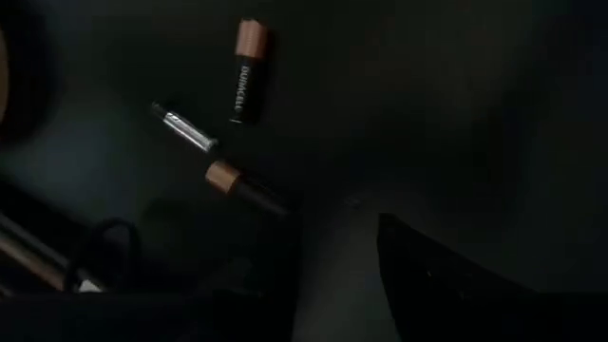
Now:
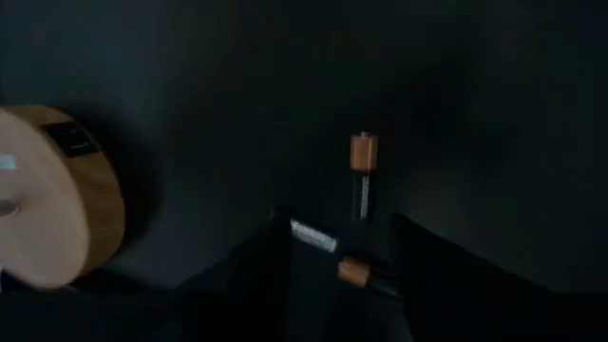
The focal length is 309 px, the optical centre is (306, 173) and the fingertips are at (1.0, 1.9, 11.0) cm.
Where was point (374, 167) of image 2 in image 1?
[260, 56]
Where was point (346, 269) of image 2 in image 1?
[212, 173]
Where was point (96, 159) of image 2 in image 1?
out of view
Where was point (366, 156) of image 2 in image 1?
[252, 42]
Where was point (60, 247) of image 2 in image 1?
out of view
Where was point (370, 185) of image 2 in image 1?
[250, 75]
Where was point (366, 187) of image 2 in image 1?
[244, 76]
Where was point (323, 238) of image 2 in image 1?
[196, 135]
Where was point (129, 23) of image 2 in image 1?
out of view
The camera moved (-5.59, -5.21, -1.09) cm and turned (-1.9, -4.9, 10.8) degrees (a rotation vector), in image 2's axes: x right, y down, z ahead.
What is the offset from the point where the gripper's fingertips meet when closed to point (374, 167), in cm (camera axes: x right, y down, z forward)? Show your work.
Same point in image 1: (260, 56)
Lens distortion: small
With the camera's turn undone = (260, 56) rotated by (1.9, 4.9, -10.8) degrees = (264, 54)
Parallax in y = 54 - 167 = -113 px
Pixels from centre = 54 - 173 = -119 px
Depth = (focal length × move down - pixels from centre × move ahead) / parallax = (309 × (-5.21) - (-119) × (-1.09)) / (-113) = (-1609.89 - 129.71) / (-113) = -1739.6 / (-113) = 15.4 cm
Right of the camera = (x - centre x) × depth / focal length = (374 - 306) × 15.4 / 309 = 3.4 cm
Down from the camera = (y - centre y) × depth / focal length = (167 - 173) × 15.4 / 309 = -0.3 cm
From the fingertips = (right, down, depth) - fingertips = (3.4, -0.3, 15.4) - (1.0, 1.9, 11.0) = (2.4, -2.2, 4.4) cm
Between the fingers? no
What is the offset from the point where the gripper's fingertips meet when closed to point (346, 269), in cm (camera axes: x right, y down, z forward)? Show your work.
Same point in image 1: (212, 173)
Lens distortion: small
With the camera's turn undone = (212, 173) rotated by (1.9, 4.9, -10.8) degrees = (241, 178)
Parallax in x = 241 - 346 = -105 px
Pixels from centre = 241 - 306 = -65 px
Depth = (focal length × move right - pixels from centre × move ahead) / parallax = (309 × (-5.59) - (-65) × (-1.09)) / (-105) = (-1727.31 - 70.85) / (-105) = -1798.16 / (-105) = 17.1 cm
Right of the camera = (x - centre x) × depth / focal length = (346 - 306) × 17.1 / 309 = 2.2 cm
Down from the camera = (y - centre y) × depth / focal length = (269 - 173) × 17.1 / 309 = 5.3 cm
From the fingertips = (right, down, depth) - fingertips = (2.2, 5.3, 17.1) - (1.0, 1.9, 11.0) = (1.2, 3.4, 6.1) cm
Between the fingers? no
